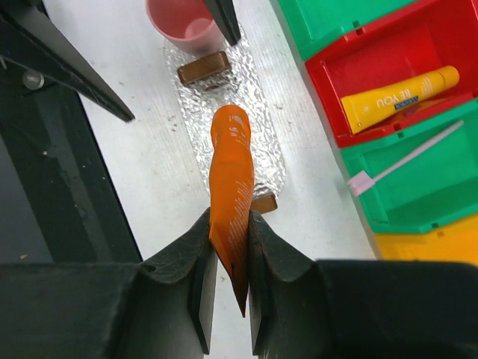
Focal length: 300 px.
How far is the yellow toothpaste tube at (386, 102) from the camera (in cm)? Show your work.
Real size: about 14.7 cm
Opposite edges: (347, 116), (459, 78)
Size in the image = sqrt((459 - 347)^2 + (116 - 78)^2) = 118 px
Distance from the camera = focal length * real size / size in the image = 300 * 14.7 / 118 = 37.4 cm
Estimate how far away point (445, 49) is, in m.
0.36
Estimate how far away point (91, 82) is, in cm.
15.0
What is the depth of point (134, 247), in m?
0.45
